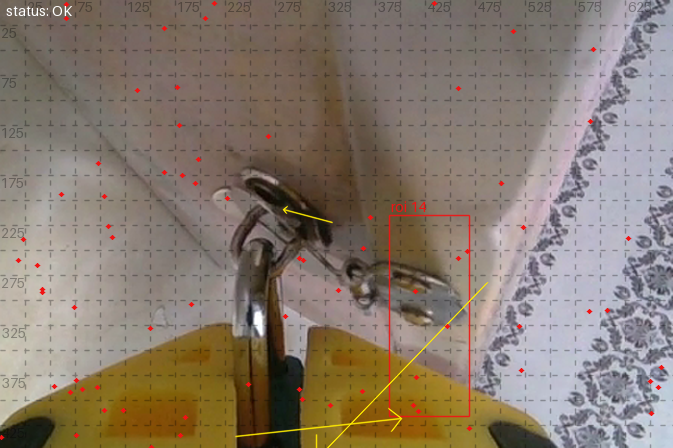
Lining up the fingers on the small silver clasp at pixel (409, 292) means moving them 2 centimeters right and 2 centimeters up.
